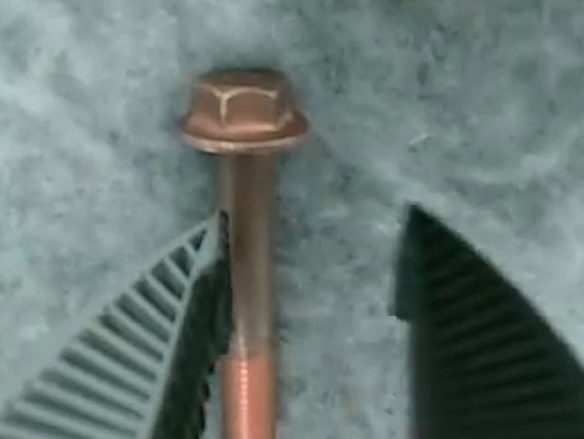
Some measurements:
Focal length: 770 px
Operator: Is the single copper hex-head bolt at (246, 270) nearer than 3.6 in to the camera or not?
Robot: no
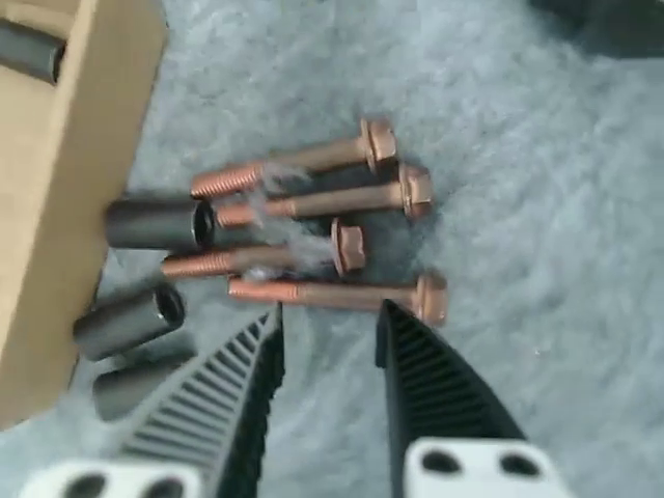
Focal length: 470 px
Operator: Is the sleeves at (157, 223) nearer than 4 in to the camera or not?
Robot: no
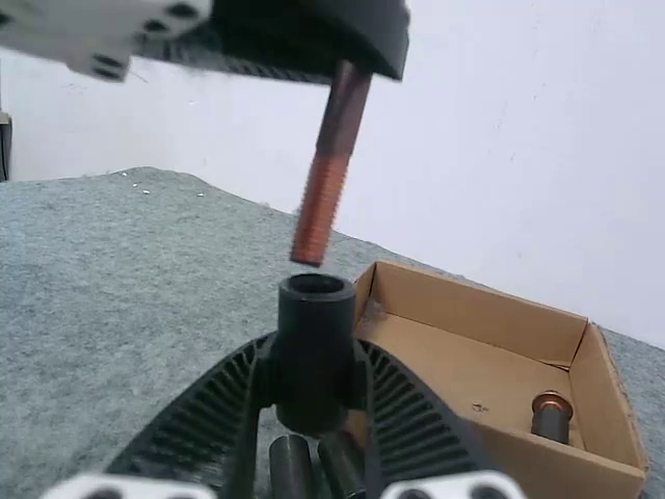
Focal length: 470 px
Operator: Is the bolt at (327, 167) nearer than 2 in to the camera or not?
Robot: no
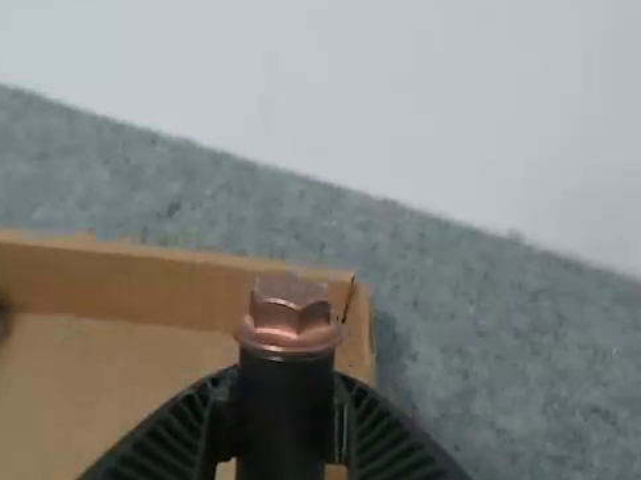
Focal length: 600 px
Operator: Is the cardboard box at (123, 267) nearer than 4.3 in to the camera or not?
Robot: no
